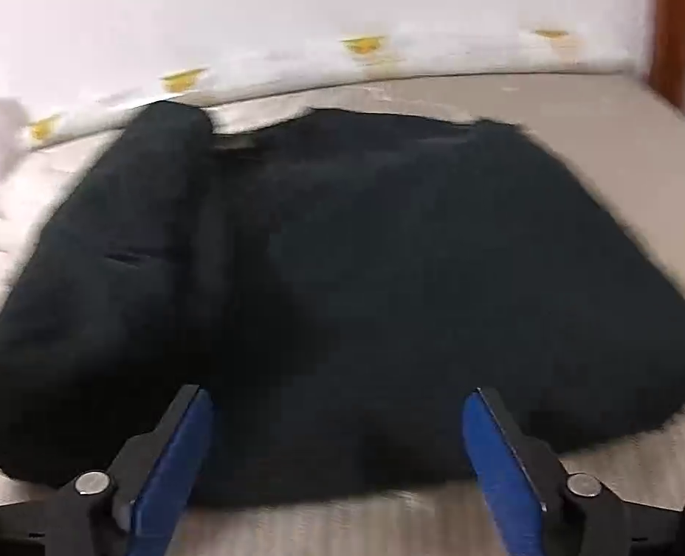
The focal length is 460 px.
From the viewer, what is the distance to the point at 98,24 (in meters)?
0.517

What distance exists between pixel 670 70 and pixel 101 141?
81.3 centimetres

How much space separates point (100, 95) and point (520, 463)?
2.310 ft

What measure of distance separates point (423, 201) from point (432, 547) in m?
0.184

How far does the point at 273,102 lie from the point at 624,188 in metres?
0.391

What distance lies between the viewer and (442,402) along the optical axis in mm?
173

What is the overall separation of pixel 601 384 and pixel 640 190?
19.2 centimetres

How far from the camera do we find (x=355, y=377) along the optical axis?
0.187m

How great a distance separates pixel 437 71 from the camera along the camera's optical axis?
20.06 inches

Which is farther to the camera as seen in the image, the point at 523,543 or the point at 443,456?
the point at 443,456

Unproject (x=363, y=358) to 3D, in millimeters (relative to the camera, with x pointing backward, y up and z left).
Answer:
(-194, -34, -9)

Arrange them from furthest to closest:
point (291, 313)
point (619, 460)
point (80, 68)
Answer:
point (80, 68)
point (291, 313)
point (619, 460)

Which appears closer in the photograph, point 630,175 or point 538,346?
point 538,346

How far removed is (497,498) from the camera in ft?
0.267

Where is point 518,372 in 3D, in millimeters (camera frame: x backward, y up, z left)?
(-175, -39, -72)

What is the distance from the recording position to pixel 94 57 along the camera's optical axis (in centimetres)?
54.9

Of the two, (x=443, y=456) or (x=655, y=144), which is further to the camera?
(x=655, y=144)

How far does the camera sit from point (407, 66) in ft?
1.676

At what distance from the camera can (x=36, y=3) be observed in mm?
475

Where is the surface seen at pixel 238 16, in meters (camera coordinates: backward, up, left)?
(-0.531, 0.352, 0.139)

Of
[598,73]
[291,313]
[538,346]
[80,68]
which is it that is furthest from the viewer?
[80,68]

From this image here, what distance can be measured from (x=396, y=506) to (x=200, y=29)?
24.13 inches

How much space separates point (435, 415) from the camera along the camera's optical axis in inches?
6.68
